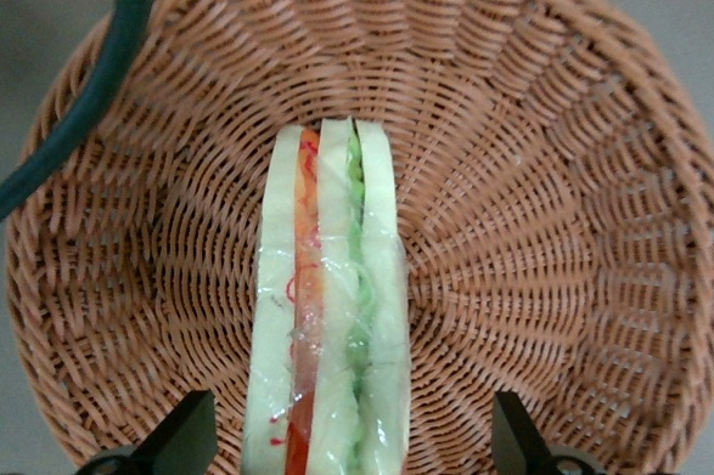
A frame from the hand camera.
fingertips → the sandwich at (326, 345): 3.3 cm
